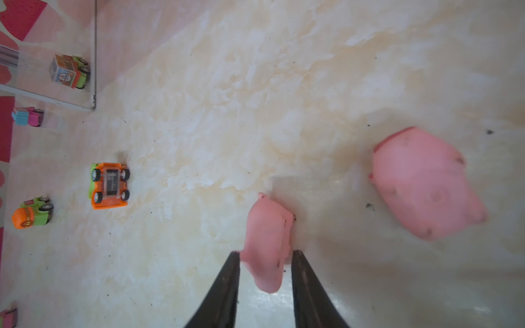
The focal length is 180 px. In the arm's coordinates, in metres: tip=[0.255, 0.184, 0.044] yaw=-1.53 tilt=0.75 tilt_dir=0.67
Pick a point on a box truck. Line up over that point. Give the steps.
Box truck: pixel (69, 70)
Where the gripper would land: (268, 256)
Error right in the image ≈ -0.313 m
Error up in the image ≈ 0.183 m
Image right, in the arm's axes = (cos(yaw), sin(yaw)) = (cos(-1.53), sin(-1.53)) = (0.041, -0.999)
Image up, in the arm's axes = (-sin(yaw), cos(yaw)) = (0.999, 0.041)
Move = error right × image right + error up × image up = -0.313 × (0.041, -0.999) + 0.183 × (0.999, 0.041) = (0.170, 0.320) m
New position = tip + move = (0.255, 0.184) + (0.170, 0.320) = (0.425, 0.504) m
Length of the move = √(0.170² + 0.320²) = 0.362 m
Already lined up (within 0.02 m)? 0.362 ≥ 0.02, so no
